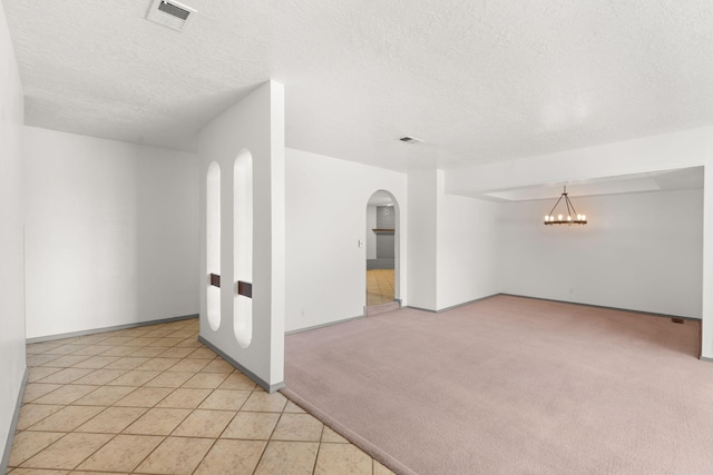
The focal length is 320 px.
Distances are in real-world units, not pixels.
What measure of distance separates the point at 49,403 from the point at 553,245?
28.7ft

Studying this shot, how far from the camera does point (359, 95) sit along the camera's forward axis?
311cm

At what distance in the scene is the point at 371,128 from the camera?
4.04 metres

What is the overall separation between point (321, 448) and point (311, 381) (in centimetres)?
108

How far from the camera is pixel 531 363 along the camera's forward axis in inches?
150

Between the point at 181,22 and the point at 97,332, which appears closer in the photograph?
the point at 181,22

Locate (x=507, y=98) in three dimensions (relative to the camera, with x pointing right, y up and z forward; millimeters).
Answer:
(1475, 1361, 3148)

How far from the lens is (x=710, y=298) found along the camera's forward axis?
3836mm

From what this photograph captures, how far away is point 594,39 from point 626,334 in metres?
4.77

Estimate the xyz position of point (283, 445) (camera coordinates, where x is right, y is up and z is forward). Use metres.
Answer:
(-0.50, -1.44, 2.22)

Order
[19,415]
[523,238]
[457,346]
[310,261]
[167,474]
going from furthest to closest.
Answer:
1. [523,238]
2. [310,261]
3. [457,346]
4. [19,415]
5. [167,474]

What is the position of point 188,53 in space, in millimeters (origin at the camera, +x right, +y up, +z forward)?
(-1270, 1392, 2439)

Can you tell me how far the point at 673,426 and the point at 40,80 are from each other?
6089 millimetres

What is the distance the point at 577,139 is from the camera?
14.3ft

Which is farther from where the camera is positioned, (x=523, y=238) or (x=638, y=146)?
(x=523, y=238)

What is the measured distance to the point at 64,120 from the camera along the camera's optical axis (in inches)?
156

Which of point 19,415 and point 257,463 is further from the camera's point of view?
point 19,415

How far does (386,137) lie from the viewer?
4406 mm

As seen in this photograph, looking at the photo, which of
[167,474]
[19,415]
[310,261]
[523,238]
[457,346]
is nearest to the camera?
[167,474]

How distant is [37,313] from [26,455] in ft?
9.82

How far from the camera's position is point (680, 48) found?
7.44ft

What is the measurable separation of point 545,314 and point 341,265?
4134mm

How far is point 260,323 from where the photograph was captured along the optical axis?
3.05 metres
